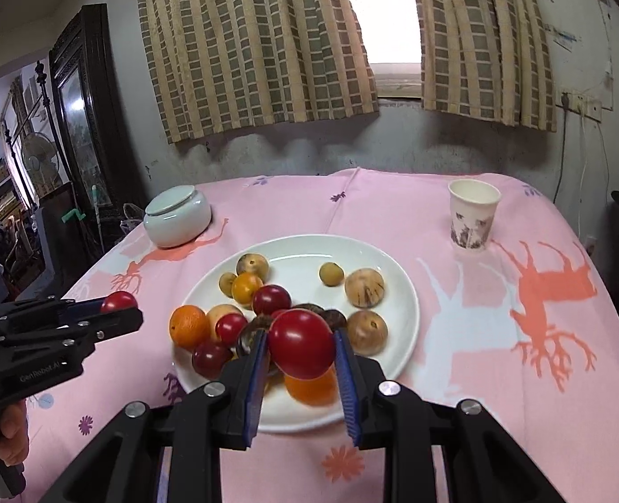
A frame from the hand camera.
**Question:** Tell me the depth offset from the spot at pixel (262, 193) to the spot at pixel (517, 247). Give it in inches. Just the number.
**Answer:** -10.3

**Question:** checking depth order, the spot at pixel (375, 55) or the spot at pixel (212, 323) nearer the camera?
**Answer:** spot at pixel (212, 323)

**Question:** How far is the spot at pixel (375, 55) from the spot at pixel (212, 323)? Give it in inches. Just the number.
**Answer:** 39.1

